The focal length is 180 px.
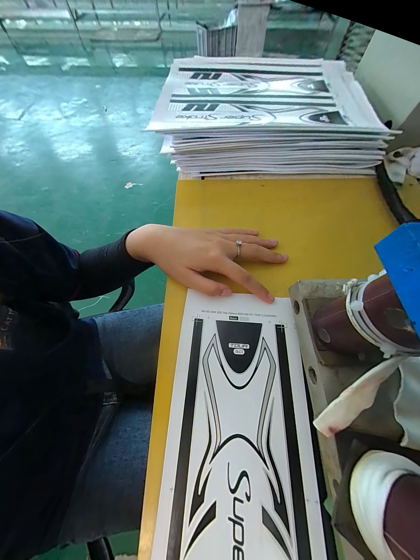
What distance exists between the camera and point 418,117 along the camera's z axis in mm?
273

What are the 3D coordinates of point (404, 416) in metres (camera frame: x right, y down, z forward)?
(0.136, 0.096, 0.125)

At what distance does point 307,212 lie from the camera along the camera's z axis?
13.58 inches

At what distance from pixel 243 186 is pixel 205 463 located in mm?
352

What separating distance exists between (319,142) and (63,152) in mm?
2410

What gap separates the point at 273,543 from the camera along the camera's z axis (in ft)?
0.428

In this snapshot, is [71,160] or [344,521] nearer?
[344,521]

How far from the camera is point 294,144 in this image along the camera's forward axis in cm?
26.6

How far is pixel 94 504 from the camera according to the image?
276mm

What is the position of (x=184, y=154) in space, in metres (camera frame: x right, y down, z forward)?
(-0.039, -0.192, 0.271)

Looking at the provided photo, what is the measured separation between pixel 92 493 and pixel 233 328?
0.363m

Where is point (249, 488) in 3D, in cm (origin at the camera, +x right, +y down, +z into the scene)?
(3.2, 16.7, 14.3)

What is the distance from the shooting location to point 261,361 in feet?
0.599

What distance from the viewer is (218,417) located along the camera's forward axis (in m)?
0.164

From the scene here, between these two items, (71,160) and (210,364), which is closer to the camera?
(210,364)

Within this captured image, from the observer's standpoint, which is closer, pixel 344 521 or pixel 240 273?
pixel 344 521

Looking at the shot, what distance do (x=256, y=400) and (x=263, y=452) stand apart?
0.037 m

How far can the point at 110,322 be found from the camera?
43.3 centimetres

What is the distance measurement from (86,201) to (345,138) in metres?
1.798

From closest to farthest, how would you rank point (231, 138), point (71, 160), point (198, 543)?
point (198, 543) → point (231, 138) → point (71, 160)

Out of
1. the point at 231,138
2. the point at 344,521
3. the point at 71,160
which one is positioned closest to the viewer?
the point at 344,521

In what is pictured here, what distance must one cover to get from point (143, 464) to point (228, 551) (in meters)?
0.235

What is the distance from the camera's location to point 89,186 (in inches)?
61.44
